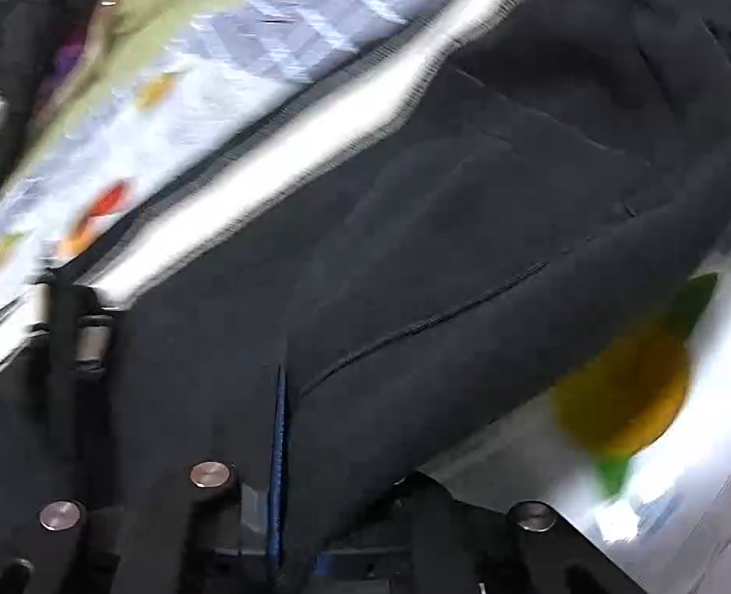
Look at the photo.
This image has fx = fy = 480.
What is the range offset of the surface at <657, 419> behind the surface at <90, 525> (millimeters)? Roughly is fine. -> about 63 millimetres
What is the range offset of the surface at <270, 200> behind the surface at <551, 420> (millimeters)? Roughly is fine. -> about 82 millimetres
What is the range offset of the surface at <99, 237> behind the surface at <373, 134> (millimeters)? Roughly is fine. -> about 62 millimetres
